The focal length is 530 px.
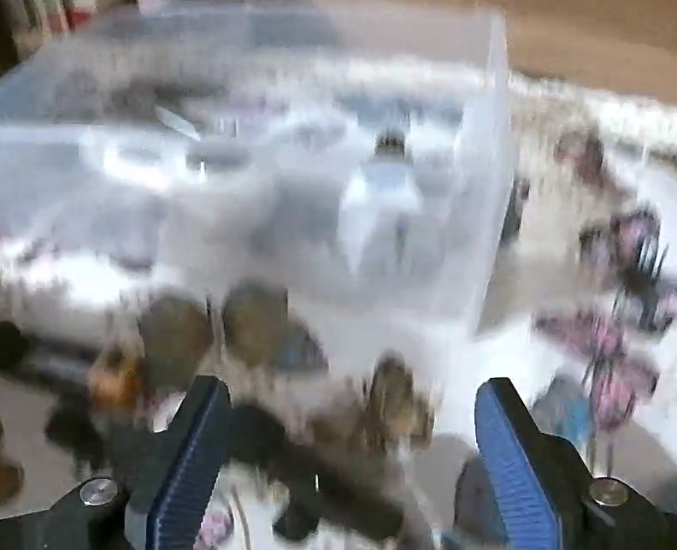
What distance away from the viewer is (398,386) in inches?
7.09

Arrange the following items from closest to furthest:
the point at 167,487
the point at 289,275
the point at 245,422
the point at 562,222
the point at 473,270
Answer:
the point at 167,487, the point at 245,422, the point at 473,270, the point at 289,275, the point at 562,222

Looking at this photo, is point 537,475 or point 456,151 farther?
point 456,151

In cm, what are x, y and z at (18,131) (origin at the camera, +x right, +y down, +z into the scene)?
(-13.4, -5.9, 18.5)

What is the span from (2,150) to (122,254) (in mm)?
76

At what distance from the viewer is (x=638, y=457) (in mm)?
151

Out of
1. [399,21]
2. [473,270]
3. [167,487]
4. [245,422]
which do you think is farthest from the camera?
[399,21]

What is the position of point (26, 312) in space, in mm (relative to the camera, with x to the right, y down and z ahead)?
(-142, 18, 209)

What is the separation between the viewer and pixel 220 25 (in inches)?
11.85

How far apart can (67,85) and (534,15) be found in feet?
1.086

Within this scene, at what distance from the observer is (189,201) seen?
0.190 metres

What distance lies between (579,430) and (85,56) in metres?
0.336

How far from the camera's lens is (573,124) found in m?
0.302

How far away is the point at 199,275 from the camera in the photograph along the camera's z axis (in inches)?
8.66

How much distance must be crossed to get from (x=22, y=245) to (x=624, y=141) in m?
0.354

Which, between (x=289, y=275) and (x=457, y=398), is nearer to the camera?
(x=457, y=398)

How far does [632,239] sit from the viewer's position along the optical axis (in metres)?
0.225

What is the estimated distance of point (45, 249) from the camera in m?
0.238

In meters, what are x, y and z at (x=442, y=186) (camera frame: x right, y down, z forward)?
(0.031, -0.027, 0.155)

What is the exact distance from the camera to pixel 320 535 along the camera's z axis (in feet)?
0.468

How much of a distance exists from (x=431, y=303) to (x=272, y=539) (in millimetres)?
101

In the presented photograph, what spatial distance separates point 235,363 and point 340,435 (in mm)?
48

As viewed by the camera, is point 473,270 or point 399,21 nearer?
point 473,270
